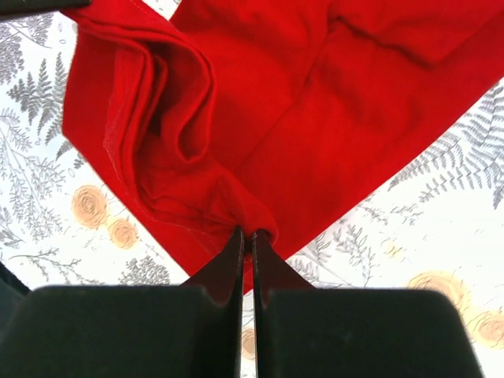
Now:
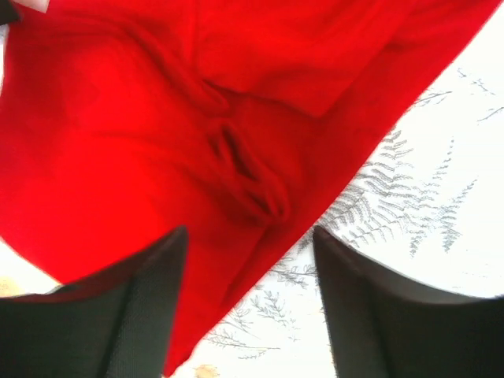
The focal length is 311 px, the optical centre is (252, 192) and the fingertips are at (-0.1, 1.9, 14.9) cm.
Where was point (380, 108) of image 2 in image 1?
[492, 61]
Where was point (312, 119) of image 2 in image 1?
[426, 67]
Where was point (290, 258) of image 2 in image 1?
[378, 194]
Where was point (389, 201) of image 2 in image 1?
[482, 151]
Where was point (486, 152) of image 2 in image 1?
out of view
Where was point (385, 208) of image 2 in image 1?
[477, 157]
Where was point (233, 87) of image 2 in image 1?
[365, 27]
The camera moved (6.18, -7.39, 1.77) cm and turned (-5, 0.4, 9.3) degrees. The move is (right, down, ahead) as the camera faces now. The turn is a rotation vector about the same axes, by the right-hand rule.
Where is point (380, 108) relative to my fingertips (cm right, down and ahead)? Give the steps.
Match in image 1: (492, 61)
Lens distortion: small
Corrected for the turn = (492, 61) rotated by (5, -0.4, -9.3) degrees = (472, -11)
Parallax in y = -11 − 108 = -119 px
Pixels from centre = -11 − 192 = -203 px
Depth = (focal length × move down − pixels from centre × move ahead) ÷ parallax = (311 × (-7.39) − (-203) × 1.77) ÷ (-119) = (-2298.29 − (-359.31)) ÷ (-119) = -1938.98 ÷ (-119) = 16.3 cm
Right of the camera = (x − centre x) × depth ÷ focal length = (380 − 252) × 16.3 ÷ 311 = 6.7 cm
Down from the camera = (y − centre y) × depth ÷ focal length = (108 − 192) × 16.3 ÷ 311 = -4.4 cm
From the fingertips = (right, down, depth) − fingertips = (6.7, -4.4, 16.3) − (-0.1, 1.9, 14.9) = (6.8, -6.3, 1.4) cm
Between the fingers? no
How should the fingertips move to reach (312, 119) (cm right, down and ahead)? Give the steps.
Match in image 1: (426, 67)
Lens distortion: small
Corrected for the turn = (426, 67) rotated by (5, -0.4, -9.3) degrees = (405, 7)
Parallax in y = 7 − 119 = -112 px
Pixels from centre = 7 − 192 = -185 px
Depth = (focal length × move down − pixels from centre × move ahead) ÷ parallax = (311 × (-7.39) − (-185) × 1.77) ÷ (-112) = (-2298.29 − (-327.45)) ÷ (-112) = -1970.84 ÷ (-112) = 17.6 cm
Right of the camera = (x − centre x) × depth ÷ focal length = (312 − 252) × 17.6 ÷ 311 = 3.4 cm
Down from the camera = (y − centre y) × depth ÷ focal length = (119 − 192) × 17.6 ÷ 311 = -4.1 cm
From the fingertips = (right, down, depth) − fingertips = (3.4, -4.1, 17.6) − (-0.1, 1.9, 14.9) = (3.5, -6.0, 2.7) cm
Between the fingers? no
